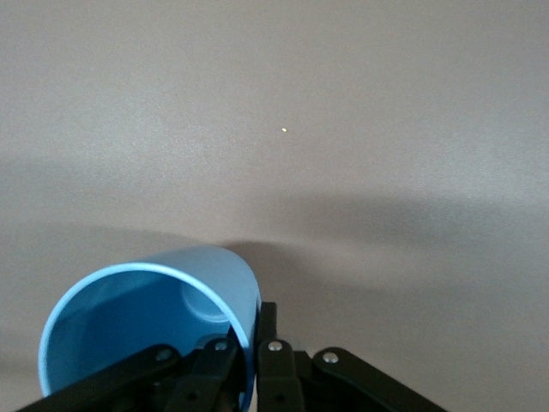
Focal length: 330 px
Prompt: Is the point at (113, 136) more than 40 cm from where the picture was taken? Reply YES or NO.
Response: NO

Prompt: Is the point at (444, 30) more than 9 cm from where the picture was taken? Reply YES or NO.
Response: YES

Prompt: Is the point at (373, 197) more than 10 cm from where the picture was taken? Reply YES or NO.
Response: YES

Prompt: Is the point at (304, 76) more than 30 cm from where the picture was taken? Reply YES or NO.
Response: NO

